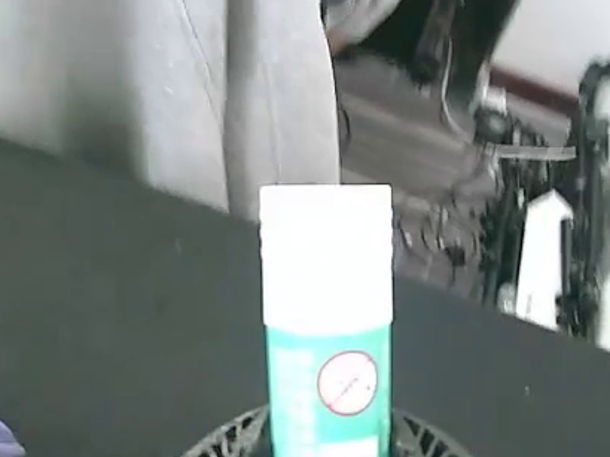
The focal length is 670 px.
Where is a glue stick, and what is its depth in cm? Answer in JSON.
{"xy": [325, 234], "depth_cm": 11.3}
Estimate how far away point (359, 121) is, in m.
1.675
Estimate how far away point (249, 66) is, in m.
0.468
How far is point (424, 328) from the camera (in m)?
0.433
